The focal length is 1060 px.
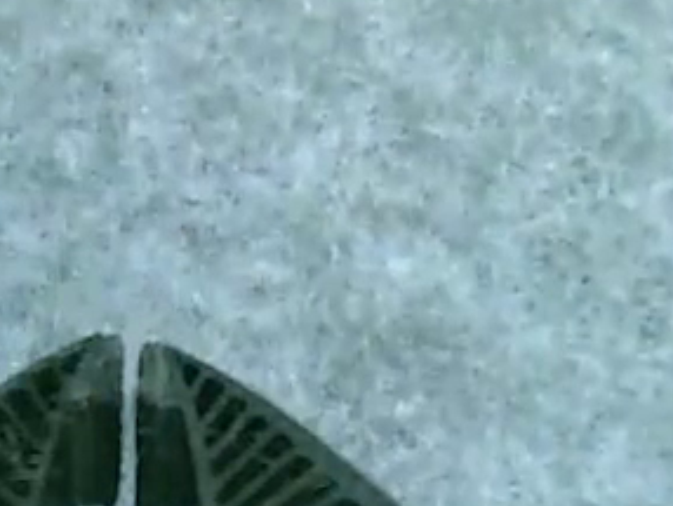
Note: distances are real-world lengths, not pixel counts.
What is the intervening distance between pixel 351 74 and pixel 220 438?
0.064m

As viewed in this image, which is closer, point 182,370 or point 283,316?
point 182,370

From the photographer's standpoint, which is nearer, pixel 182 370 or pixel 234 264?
pixel 182 370

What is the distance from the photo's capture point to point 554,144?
0.507 ft

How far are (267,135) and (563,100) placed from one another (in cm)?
4.2

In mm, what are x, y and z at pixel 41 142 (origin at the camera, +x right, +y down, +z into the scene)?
(-43, -16, 151)

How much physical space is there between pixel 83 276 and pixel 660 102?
3.36 inches

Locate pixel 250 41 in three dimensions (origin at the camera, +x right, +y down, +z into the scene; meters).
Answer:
(-0.013, -0.031, 0.155)

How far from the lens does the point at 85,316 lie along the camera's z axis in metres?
0.148

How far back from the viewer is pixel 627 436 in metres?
0.149

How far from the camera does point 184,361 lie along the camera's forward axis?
0.124 meters

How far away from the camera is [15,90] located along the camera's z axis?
0.152m

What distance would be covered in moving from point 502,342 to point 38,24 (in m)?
0.081

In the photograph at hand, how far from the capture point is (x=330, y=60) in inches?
6.09

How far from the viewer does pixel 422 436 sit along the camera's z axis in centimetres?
14.8

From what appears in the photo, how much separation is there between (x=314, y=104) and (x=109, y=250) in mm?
36

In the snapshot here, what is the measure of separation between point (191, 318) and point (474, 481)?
4.3cm

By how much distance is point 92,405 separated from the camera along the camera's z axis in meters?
0.110

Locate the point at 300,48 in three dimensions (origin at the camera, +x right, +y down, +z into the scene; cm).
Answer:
(-0.5, -3.0, 15.5)

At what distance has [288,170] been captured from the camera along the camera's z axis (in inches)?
5.99

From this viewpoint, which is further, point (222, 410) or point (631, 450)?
point (631, 450)
